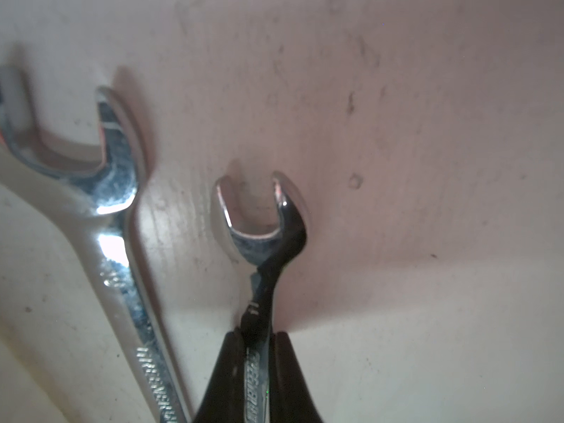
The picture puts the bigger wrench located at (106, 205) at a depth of 63 millimeters.
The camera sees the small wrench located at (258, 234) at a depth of 76 millimeters.
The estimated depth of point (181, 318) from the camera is 94 millimeters.
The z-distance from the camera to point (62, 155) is 59 millimeters.
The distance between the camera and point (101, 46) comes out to 51 millimeters.
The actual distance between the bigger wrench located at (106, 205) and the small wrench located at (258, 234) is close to 45 millimeters.
